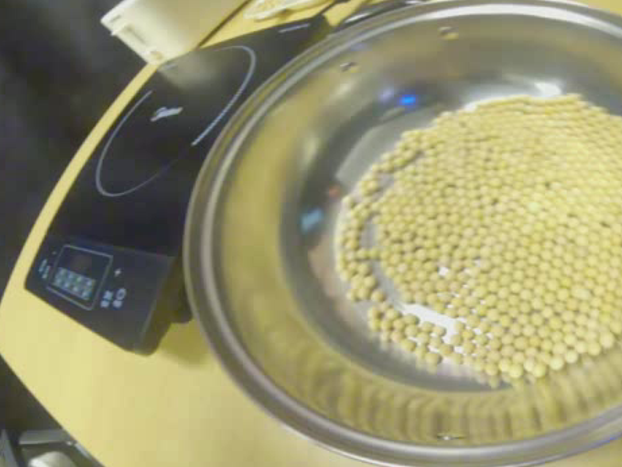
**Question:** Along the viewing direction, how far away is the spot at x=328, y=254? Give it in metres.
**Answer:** 0.253 m

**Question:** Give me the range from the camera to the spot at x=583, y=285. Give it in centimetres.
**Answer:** 17.5 cm

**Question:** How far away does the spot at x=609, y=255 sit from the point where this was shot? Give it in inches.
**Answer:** 6.9 in

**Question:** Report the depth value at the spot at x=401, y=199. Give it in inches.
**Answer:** 9.8 in

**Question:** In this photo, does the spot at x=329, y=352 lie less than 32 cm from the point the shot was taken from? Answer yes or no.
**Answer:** yes

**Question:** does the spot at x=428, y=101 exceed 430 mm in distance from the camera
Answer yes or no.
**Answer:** no

